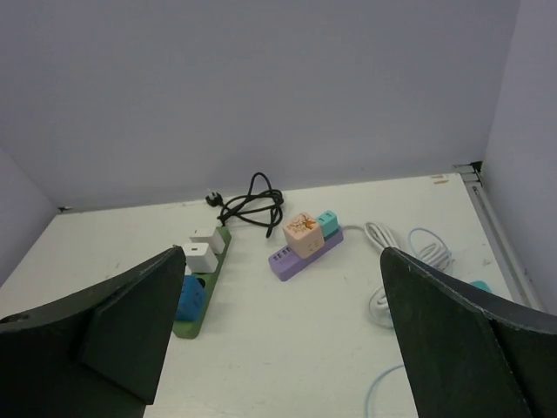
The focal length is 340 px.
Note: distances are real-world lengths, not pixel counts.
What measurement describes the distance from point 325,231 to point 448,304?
55.0 centimetres

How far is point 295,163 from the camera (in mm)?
833

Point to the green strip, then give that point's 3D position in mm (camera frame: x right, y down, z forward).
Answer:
(197, 327), at (-159, 203, 613)

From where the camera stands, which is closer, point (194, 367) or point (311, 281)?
point (194, 367)

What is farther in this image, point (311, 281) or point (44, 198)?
point (44, 198)

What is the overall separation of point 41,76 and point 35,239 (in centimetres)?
47.4

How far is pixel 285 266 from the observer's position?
648mm

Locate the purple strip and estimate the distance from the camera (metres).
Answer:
[292, 259], 0.654 metres

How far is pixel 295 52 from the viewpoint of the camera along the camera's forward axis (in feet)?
2.140

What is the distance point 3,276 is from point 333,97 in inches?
36.68

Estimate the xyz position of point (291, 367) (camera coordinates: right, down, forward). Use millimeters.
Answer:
(9, 243, 542)

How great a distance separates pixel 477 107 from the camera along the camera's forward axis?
695 mm

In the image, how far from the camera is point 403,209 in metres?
0.723

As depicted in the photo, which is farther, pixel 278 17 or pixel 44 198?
pixel 44 198

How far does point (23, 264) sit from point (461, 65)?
1.113 m

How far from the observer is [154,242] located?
81.9cm

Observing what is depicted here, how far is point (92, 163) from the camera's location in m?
0.896

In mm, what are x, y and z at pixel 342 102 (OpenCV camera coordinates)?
(119, -234, 715)

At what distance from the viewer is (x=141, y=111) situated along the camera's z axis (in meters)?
0.773
